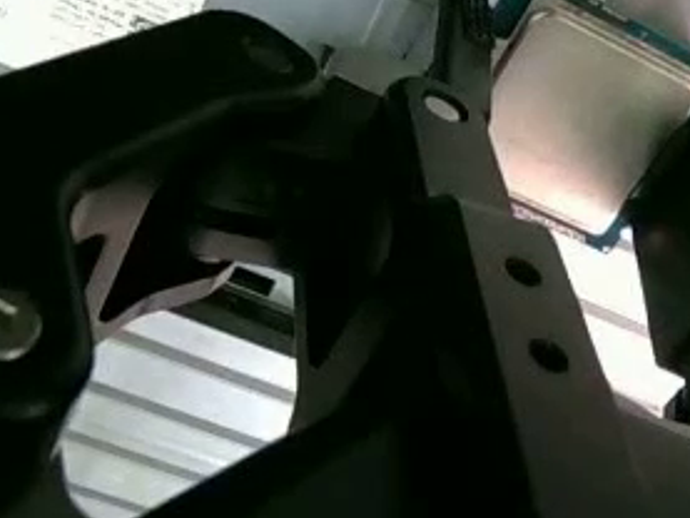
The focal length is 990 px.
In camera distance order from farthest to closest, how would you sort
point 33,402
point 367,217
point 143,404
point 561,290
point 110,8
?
point 143,404 > point 110,8 > point 367,217 > point 561,290 > point 33,402

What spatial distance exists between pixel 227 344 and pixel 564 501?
33.4 centimetres

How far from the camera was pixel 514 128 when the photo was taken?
0.148 m

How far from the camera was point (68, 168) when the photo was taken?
0.088m

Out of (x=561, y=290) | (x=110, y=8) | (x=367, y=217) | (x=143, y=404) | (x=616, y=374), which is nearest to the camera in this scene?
(x=561, y=290)

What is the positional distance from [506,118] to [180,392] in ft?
0.962

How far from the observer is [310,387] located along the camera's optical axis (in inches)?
4.31

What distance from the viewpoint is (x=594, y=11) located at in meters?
0.137

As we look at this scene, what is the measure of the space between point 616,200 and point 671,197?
1.0cm

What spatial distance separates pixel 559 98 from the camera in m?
0.144

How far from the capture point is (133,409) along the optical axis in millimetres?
427

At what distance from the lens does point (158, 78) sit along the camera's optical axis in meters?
0.102

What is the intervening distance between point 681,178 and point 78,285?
0.325ft

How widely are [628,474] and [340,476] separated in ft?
0.071

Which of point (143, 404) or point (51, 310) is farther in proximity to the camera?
point (143, 404)

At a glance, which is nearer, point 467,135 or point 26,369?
point 26,369

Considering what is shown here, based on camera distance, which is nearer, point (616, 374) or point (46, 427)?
point (46, 427)

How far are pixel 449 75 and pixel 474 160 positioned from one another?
2.1 centimetres

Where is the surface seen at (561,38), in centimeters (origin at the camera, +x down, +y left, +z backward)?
(-3.2, -3.1, -13.8)

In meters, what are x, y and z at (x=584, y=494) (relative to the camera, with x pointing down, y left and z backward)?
(0.017, -0.017, -0.070)

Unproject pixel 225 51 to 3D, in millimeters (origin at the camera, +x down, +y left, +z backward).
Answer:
(-23, 13, -109)

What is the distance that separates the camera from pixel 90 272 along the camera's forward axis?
0.319ft

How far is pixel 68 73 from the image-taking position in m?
0.098
